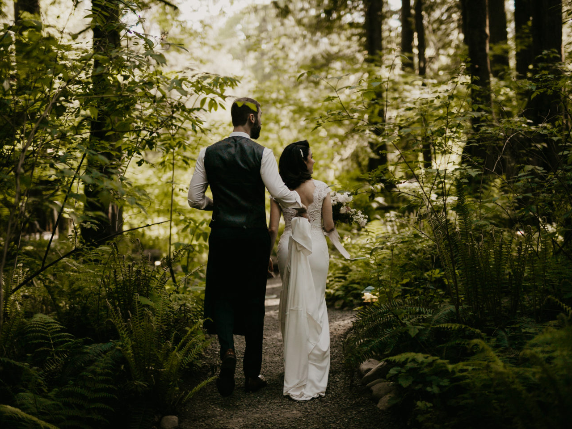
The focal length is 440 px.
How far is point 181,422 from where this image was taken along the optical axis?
3.55m

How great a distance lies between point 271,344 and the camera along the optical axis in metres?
6.07

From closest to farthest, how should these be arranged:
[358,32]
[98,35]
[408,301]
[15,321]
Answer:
1. [15,321]
2. [408,301]
3. [98,35]
4. [358,32]

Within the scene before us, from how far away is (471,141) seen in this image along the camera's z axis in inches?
196

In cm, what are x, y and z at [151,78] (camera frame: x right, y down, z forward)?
(-131, -132, 429)

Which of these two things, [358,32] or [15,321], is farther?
[358,32]

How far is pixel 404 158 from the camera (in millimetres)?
4089

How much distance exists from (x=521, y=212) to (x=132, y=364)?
3.64 metres

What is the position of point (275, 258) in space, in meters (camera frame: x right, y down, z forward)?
(-0.39, 1.61, 16.27)

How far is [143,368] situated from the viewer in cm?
343

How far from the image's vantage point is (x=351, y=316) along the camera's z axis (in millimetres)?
7070

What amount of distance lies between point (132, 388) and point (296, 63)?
13.1m

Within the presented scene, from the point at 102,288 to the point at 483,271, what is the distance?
3718mm

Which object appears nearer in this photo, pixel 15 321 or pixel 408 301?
pixel 15 321

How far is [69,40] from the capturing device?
4.71 metres

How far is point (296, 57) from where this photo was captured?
55.1 feet

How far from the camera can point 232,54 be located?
17306 mm

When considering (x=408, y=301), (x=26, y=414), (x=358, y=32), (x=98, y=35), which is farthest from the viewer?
(x=358, y=32)

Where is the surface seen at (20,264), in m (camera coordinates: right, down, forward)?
(-2.76, 0.52, 4.60)

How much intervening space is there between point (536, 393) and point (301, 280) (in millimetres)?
2222

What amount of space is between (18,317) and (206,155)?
2066mm

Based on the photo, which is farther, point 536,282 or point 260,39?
point 260,39

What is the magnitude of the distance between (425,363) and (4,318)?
11.5ft
